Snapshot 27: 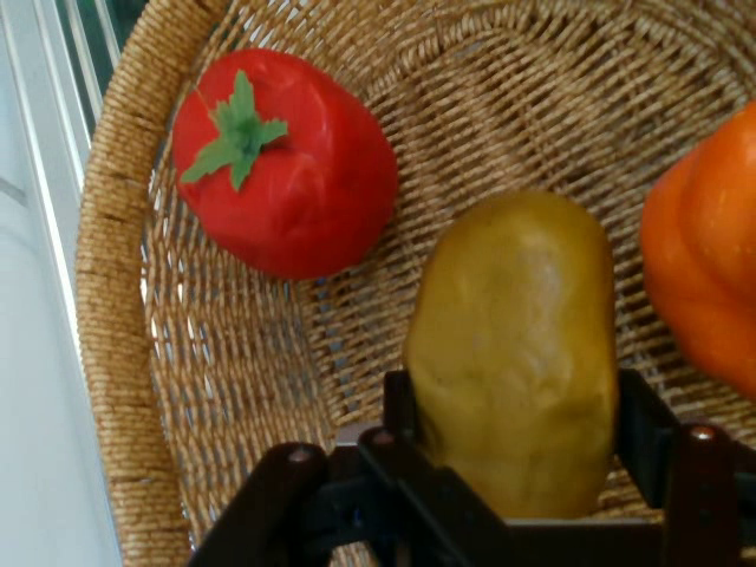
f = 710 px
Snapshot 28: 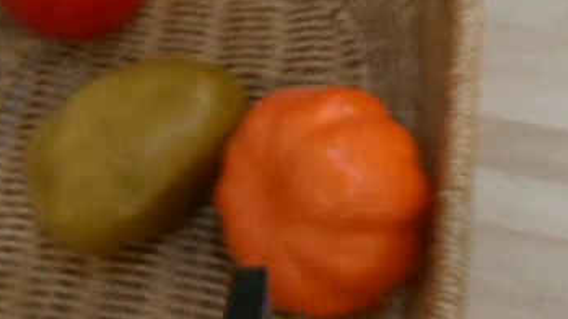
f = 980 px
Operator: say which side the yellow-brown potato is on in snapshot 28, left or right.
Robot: Left.
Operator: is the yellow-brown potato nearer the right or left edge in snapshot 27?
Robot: Right.
